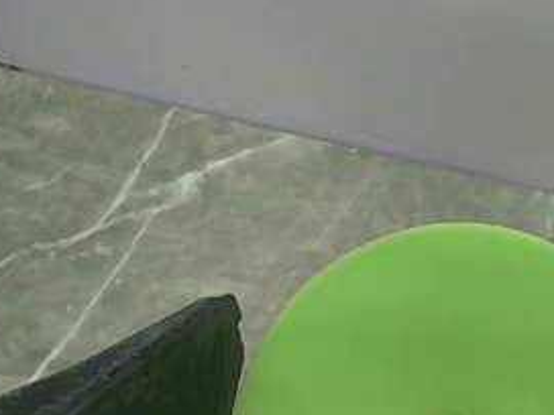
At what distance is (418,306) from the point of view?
148 millimetres

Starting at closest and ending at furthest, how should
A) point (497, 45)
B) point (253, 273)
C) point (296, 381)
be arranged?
point (296, 381) → point (497, 45) → point (253, 273)

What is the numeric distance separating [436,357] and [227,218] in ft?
1.199

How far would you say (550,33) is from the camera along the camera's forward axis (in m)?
0.375

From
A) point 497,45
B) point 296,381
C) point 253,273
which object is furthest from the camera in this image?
point 253,273

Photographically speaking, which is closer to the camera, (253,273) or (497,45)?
(497,45)

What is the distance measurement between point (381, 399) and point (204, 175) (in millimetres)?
376

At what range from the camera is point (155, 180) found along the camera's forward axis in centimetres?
51.3

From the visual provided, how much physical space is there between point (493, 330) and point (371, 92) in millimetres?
330

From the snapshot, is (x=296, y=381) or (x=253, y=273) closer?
(x=296, y=381)

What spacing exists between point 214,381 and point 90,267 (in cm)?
36.4

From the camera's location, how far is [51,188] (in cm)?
51.2

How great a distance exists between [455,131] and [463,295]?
34.2 cm

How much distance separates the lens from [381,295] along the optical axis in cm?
15.0

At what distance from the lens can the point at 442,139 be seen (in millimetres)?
491

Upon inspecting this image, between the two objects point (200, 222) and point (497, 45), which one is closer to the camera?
point (497, 45)

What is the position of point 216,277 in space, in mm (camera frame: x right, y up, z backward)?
(-29, -38, -497)

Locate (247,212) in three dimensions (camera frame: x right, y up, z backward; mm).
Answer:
(-14, -3, -507)

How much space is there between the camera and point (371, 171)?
1.689 feet

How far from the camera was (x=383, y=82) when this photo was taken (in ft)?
1.477

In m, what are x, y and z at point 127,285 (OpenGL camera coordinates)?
(-0.074, -0.041, -0.495)

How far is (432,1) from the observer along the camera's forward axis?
378mm
